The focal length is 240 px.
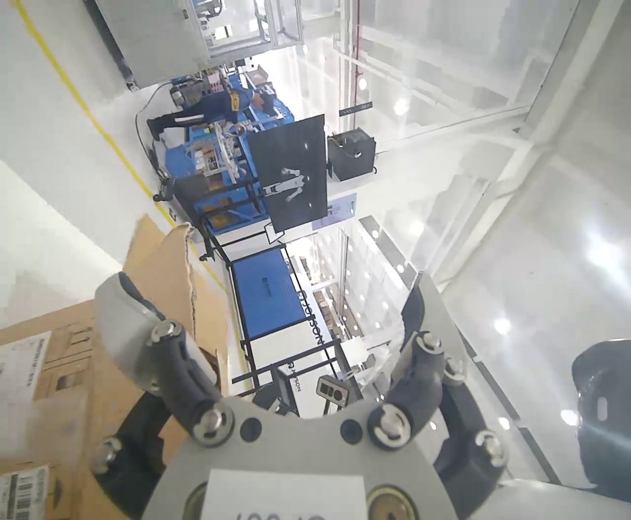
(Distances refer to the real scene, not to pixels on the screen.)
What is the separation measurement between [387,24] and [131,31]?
7991mm

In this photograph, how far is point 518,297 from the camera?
5661mm

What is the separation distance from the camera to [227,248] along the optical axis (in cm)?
381.4

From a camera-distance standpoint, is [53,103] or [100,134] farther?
[100,134]

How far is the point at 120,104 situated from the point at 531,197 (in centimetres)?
715.6

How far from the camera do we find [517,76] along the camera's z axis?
13.263ft

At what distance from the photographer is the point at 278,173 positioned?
2543mm

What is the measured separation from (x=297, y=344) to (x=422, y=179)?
3.42m

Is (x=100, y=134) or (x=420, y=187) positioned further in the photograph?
(x=420, y=187)

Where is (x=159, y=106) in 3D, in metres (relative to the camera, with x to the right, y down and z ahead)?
(-2.024, -2.262, 3.234)

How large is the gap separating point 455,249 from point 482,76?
3.98m

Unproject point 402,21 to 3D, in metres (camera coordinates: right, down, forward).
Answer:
(2.836, -6.800, 6.062)

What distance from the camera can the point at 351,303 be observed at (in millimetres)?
10459

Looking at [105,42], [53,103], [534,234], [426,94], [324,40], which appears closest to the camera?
[53,103]

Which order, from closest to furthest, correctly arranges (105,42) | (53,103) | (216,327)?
(216,327) < (53,103) < (105,42)

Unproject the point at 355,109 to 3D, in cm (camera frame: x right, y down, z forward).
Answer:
(72.9, -209.5, 310.9)

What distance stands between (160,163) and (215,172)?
1.988 feet

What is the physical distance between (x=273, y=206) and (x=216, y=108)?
136.6cm

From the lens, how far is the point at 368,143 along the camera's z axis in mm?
3373

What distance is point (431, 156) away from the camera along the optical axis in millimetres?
3690

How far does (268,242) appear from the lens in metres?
3.96

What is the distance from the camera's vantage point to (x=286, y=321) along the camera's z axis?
3.25 meters

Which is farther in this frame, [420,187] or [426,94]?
[426,94]
